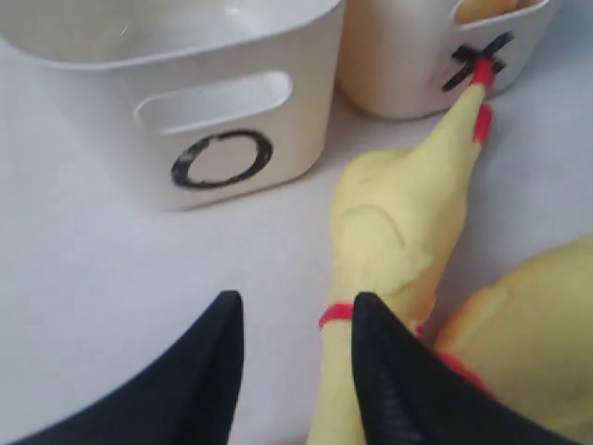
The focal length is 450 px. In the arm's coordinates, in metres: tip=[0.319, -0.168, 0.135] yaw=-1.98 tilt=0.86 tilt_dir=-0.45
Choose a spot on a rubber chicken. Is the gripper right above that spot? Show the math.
Rubber chicken: pixel (400, 201)
Spot straight below the gripper: (284, 393)
Offset right in the picture ~ 0.055 m
Offset up in the picture ~ 0.079 m
Picture right, in the arm's axes = (cos(yaw), sin(yaw)) = (cos(-1.98), sin(-1.98)) = (-0.398, -0.917)
Picture up, in the arm's axes = (-sin(yaw), cos(yaw)) = (0.917, -0.398)
Move = offset right * picture right + offset up * picture up = 0.055 * (-0.398, -0.917) + 0.079 * (0.917, -0.398) = (0.051, -0.082) m
Target = tip + move = (0.319, -0.168) + (0.051, -0.082) = (0.370, -0.250) m
Length of the move = sqrt(0.051**2 + (-0.082)**2) = 0.097 m
Lined up (within 0.02 m)? 0.097 >= 0.02, so no
